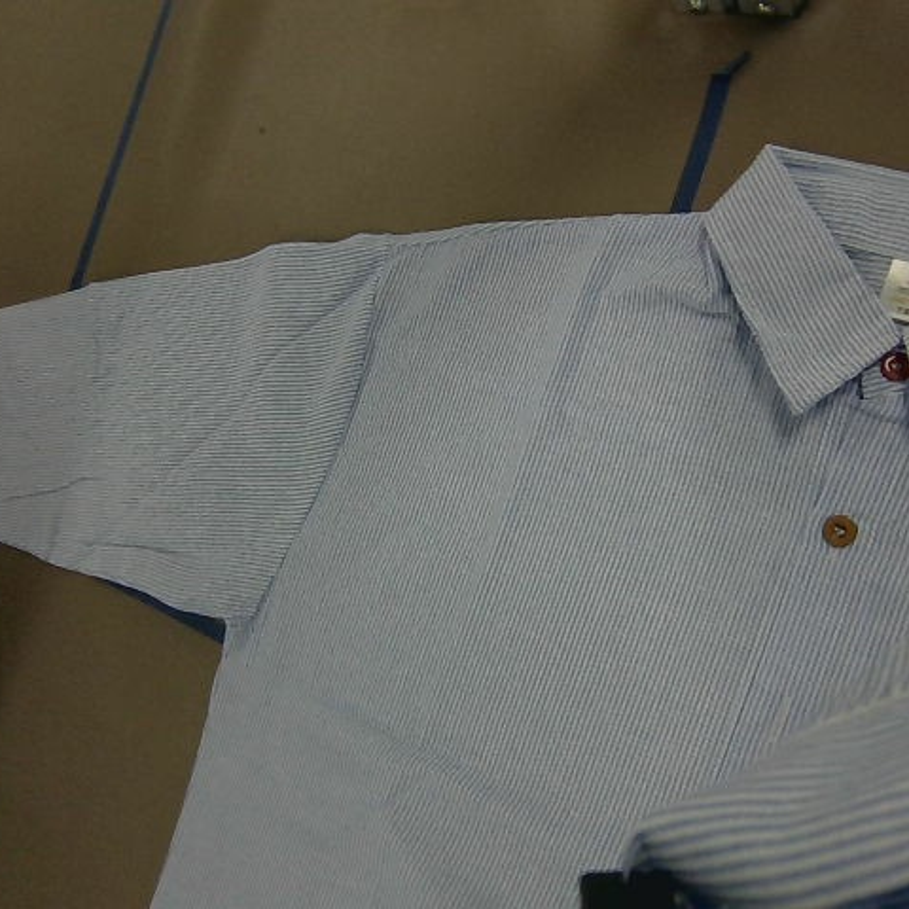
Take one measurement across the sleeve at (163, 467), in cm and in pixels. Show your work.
Physical size ~ 19.9 cm
Edge pixels: (163, 273), (163, 601)
Size in pixels = 601 - 273 = 328 px
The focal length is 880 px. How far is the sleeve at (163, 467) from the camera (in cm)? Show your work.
Distance = focal length * physical size / size in pixels = 880 * 19.9 / 328 = 53.4 cm
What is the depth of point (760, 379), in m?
0.38
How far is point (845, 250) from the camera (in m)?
0.37
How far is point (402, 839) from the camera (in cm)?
40.2
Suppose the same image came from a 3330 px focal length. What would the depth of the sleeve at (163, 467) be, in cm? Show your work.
Distance = focal length * physical size / size in pixels = 3330 * 19.9 / 328 = 202.0 cm
